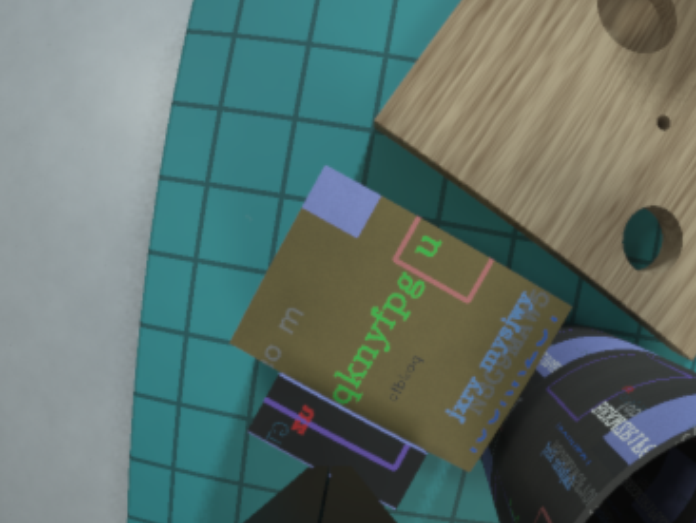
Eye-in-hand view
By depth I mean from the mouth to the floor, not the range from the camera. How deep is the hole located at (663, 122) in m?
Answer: 0.009 meters
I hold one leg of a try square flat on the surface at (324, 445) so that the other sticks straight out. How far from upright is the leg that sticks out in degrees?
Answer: 16 deg
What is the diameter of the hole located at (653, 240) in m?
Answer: 0.025 meters
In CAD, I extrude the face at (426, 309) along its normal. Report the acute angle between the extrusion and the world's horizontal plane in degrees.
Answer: 90 deg
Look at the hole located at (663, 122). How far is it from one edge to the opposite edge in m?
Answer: 0.006 meters
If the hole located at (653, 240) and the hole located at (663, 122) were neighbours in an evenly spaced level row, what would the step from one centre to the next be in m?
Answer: 0.044 meters
